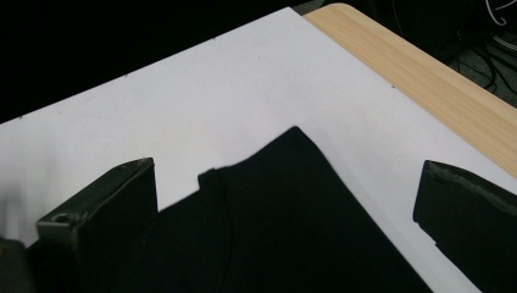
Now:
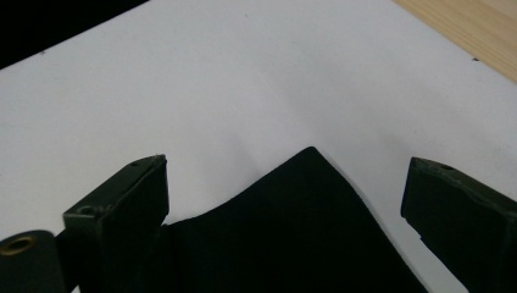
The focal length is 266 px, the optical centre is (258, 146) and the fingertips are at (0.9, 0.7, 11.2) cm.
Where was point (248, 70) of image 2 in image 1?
[258, 89]
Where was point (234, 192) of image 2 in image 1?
[242, 157]
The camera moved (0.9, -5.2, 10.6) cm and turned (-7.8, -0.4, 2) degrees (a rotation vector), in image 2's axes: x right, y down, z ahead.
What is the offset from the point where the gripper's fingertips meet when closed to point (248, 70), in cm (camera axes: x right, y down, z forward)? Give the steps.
Match in image 1: (258, 89)
Lens distortion: small
With the camera's turn undone = (258, 89) rotated by (7.8, 0.4, -2) degrees = (257, 50)
Disparity in y = 50 − 70 = -20 px
Pixels from centre = 50 − 146 = -96 px
Depth = (focal length × move down − pixels from centre × move ahead) / disparity = (266 × (-5.2) − (-96) × 10.6) / (-20) = (-1383.2 − (-1017.6)) / (-20) = -365.6 / (-20) = 18.3 cm
Right of the camera = (x − centre x) × depth / focal length = (248 − 258) × 18.3 / 266 = -0.7 cm
Down from the camera = (y − centre y) × depth / focal length = (70 − 146) × 18.3 / 266 = -5.2 cm
Offset = (right, down, depth) − fingertips = (-0.7, -5.2, 18.3) − (0.9, 0.7, 11.2) = (-1.6, -5.9, 7.1) cm
Is that point where the fingertips would close? no
